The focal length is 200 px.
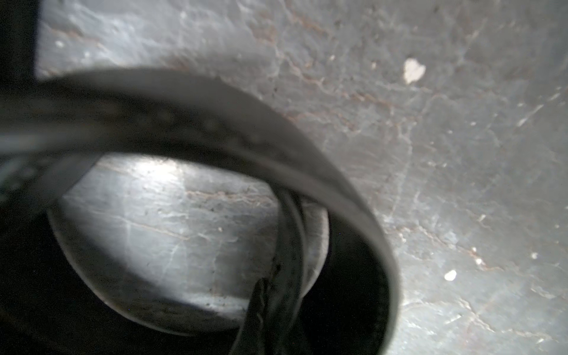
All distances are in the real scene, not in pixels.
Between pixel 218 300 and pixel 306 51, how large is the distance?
3.98 inches

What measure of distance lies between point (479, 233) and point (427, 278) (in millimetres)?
34

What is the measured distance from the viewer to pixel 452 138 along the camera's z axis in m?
0.079

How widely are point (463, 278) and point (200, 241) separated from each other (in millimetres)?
148

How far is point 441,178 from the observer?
0.281ft

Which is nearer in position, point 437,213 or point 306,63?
point 306,63

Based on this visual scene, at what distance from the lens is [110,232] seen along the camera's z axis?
7.2 cm

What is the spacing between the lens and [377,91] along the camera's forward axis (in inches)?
2.67

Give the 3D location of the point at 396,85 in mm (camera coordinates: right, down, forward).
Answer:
(42, -29, 68)

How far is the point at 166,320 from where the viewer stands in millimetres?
94

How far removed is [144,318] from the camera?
9.2cm

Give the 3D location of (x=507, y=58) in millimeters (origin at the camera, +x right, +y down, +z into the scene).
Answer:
(82, -39, 70)

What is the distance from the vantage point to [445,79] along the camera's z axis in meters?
0.070

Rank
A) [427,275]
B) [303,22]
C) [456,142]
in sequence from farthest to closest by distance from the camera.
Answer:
[427,275] → [456,142] → [303,22]

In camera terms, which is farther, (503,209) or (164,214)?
(503,209)

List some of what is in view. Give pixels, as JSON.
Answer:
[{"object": "coil", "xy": [292, 245]}]

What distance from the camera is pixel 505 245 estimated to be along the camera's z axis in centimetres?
11.0

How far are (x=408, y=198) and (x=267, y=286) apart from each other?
0.071 meters
